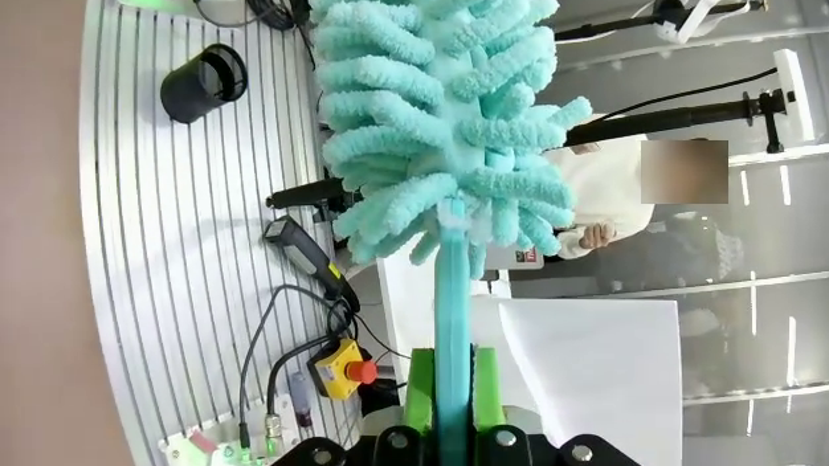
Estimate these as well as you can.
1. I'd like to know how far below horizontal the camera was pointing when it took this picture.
~31 degrees.
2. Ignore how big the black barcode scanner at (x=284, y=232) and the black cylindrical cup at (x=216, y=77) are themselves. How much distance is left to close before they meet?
~7.9 inches.
